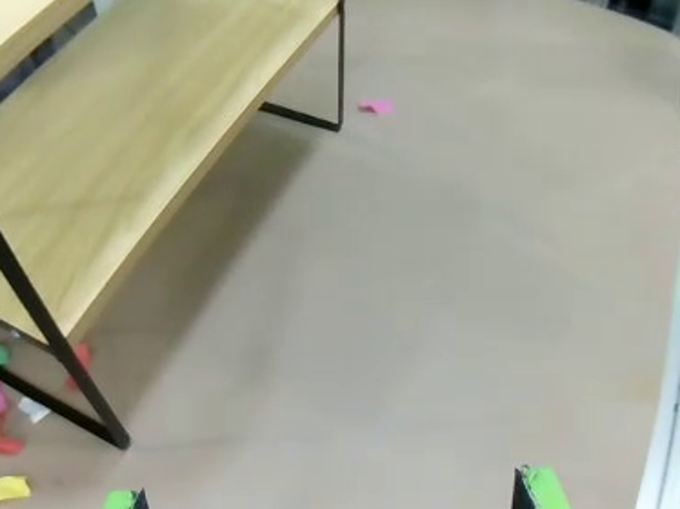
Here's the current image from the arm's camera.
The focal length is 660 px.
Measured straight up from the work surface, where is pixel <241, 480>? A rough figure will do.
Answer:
0mm
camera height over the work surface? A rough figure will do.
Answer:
484mm
